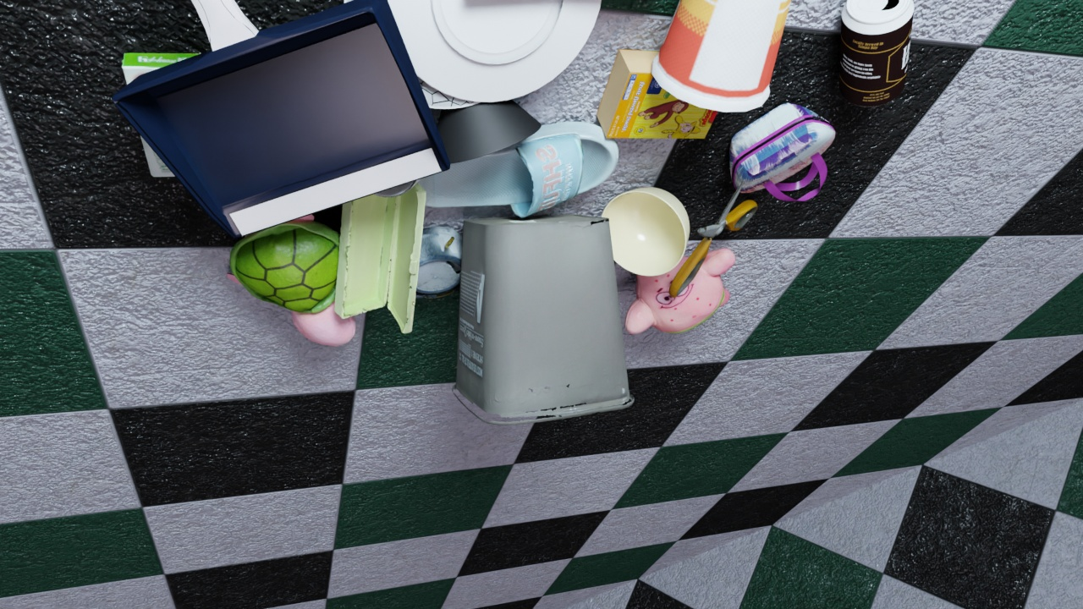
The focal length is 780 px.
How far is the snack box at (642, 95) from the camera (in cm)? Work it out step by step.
Endpoints: (597, 112), (717, 112)
True size ≈ 13.5 cm
Apparent size = 717 − 597 = 120 px
Depth = focal length × true size / apparent size = 780 × 13.5 / 120 = 87.8 cm
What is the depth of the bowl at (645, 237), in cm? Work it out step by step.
Endpoints: (646, 187), (646, 276)
True size ≈ 11.7 cm
Apparent size = 276 − 187 = 89 px
Depth = focal length × true size / apparent size = 780 × 11.7 / 89 = 102.5 cm
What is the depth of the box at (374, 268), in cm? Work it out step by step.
Endpoints: (416, 184), (402, 332)
True size ≈ 17.0 cm
Apparent size = √((416 − 402)² + (332 − 184)²) = 149 px
Depth = focal length × true size / apparent size = 780 × 17.0 / 149 = 89.0 cm
